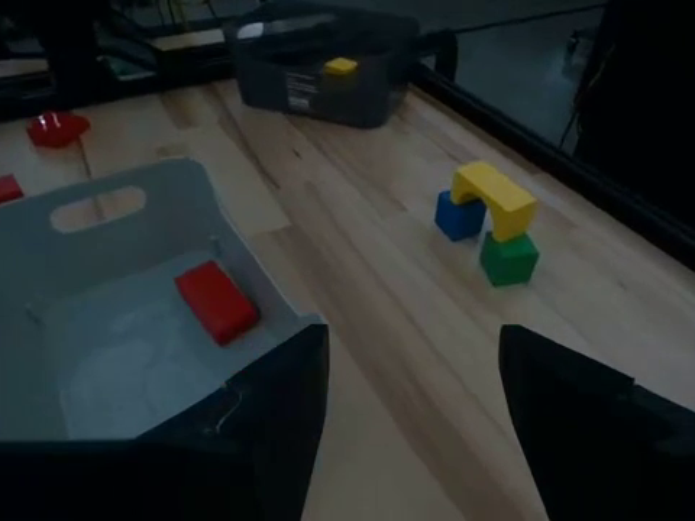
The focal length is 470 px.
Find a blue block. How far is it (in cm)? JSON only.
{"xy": [461, 217], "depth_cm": 37.5}
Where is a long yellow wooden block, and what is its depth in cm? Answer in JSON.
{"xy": [479, 183], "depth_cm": 34.8}
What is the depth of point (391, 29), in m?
0.567
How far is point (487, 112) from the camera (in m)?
0.524
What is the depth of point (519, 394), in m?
0.095
